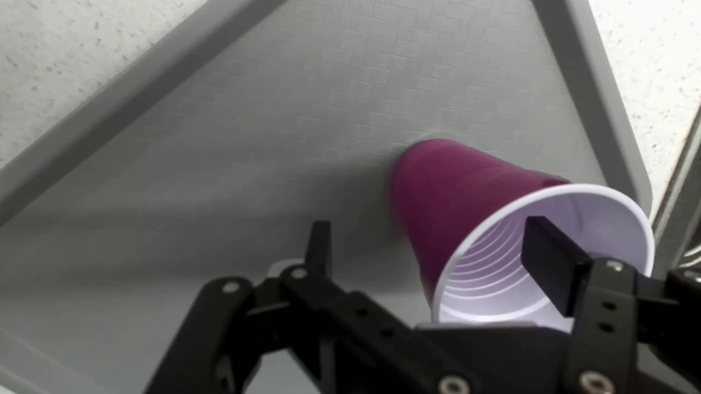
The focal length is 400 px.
- Which lies at the greater depth: the point at (413, 318) or the point at (128, 179)?
- The point at (413, 318).
- Which has the lower depth value, the point at (247, 15) or the point at (658, 215)?
- The point at (247, 15).
- Depth reading at the point at (601, 226)? I need it in mm.
- 164 millimetres.
- How far off is the point at (80, 190) from whoever took this picture? I need it in mm.
- 236 millimetres.
- Would you say the point at (113, 326) sits under 400 millimetres away from the camera?
- Yes.
